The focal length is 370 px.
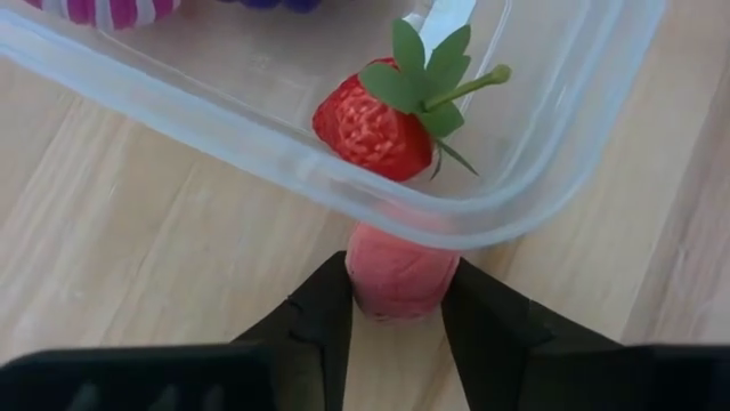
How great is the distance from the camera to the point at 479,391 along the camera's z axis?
0.258ft

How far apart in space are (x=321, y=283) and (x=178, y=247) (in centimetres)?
5.8

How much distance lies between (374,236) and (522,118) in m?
0.07

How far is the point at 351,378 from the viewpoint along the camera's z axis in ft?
0.35

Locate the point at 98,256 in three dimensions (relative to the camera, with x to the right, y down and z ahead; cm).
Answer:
(-8.4, 1.5, 11.5)

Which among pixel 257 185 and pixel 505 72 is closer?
pixel 505 72

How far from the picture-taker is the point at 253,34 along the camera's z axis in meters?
0.12

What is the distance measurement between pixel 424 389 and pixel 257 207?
7.4 centimetres

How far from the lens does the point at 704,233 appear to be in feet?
0.36

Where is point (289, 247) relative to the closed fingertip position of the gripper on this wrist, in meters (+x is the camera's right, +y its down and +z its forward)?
(-0.034, -0.007, 0.003)

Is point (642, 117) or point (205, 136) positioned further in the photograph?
point (642, 117)

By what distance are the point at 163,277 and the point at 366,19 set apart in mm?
103

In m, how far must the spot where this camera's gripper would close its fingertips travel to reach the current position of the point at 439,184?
0.03

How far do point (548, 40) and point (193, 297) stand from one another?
5.39 inches

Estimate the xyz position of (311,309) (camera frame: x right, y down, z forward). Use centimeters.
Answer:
(-1.1, 1.9, 7.0)

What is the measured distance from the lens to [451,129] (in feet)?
0.29

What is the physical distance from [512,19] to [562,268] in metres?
0.08

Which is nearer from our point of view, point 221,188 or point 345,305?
point 345,305

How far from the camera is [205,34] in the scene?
0.12 m

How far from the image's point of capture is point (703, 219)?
110 mm

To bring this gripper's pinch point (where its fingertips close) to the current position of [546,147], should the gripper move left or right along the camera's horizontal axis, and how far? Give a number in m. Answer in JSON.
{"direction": "right", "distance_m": 0.043}

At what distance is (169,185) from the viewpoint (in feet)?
0.38

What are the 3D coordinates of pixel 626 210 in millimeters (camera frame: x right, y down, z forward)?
(78, 0, 111)

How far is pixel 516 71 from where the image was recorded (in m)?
0.12

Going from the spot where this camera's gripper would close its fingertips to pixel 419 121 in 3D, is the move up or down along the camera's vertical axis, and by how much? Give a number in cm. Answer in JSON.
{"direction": "up", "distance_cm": 3.9}
